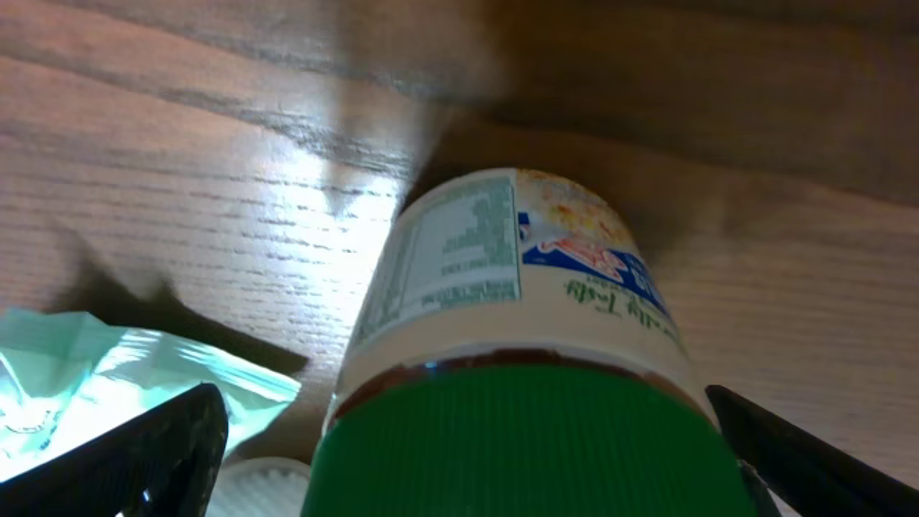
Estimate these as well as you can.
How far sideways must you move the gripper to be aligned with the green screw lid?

right 0.005m

